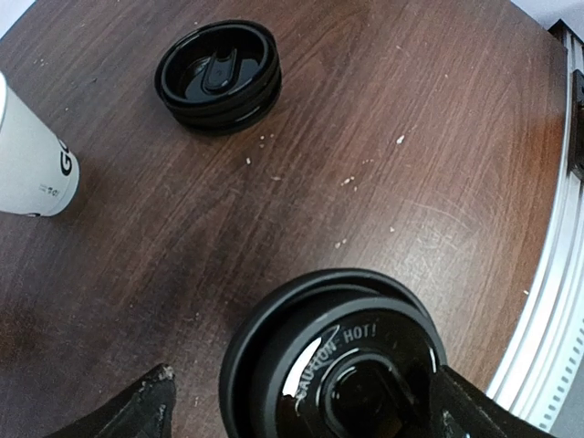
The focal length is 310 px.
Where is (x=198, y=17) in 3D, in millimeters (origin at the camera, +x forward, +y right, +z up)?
(243, -100, 208)

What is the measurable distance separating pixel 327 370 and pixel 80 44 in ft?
1.213

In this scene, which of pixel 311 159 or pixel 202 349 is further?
pixel 311 159

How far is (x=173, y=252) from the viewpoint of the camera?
0.209m

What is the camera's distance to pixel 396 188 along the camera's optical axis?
0.232 m

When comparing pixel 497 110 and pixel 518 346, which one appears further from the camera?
pixel 497 110

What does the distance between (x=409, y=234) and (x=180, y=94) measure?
0.201 metres

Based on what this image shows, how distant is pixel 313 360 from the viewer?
0.085 metres

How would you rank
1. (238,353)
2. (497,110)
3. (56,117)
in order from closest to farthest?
1. (238,353)
2. (56,117)
3. (497,110)

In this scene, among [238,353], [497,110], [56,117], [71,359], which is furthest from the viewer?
[497,110]

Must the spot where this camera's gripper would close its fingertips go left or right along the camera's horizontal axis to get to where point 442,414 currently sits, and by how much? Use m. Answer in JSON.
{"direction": "right", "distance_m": 0.045}

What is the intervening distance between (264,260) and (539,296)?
261 millimetres

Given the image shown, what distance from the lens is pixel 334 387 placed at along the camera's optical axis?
88 millimetres

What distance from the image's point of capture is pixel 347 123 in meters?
0.236

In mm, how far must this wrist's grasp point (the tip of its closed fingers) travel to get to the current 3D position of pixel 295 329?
24

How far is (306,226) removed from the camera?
0.220m

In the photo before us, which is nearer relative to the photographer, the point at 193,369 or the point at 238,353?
the point at 238,353

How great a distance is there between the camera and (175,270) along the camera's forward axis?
207 mm

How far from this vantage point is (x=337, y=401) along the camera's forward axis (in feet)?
0.289

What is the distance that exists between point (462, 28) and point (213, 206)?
341 mm

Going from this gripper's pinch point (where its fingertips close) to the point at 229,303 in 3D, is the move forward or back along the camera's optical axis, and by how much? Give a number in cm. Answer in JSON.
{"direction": "forward", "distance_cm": 11.4}

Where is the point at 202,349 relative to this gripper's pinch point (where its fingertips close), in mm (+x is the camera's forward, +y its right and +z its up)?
(107, -71, -33)

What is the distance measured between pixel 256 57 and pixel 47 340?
11.18 inches

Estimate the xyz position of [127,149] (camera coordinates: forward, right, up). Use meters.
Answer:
(0.217, -0.140, 0.064)

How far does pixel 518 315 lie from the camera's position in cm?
22.5

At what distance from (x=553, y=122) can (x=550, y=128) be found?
0.014 meters

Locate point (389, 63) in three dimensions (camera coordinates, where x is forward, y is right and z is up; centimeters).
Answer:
(25.2, 8.4, 15.5)
